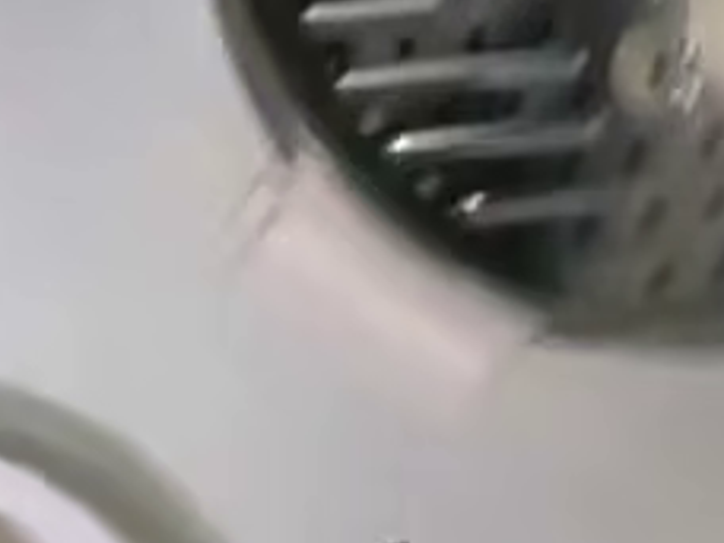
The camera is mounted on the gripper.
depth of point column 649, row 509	49.7 cm.
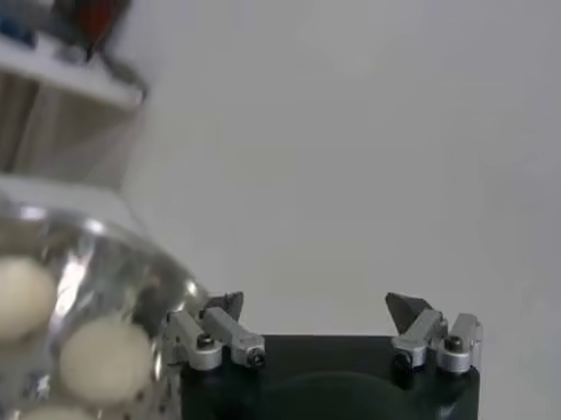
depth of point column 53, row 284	38.0 cm.
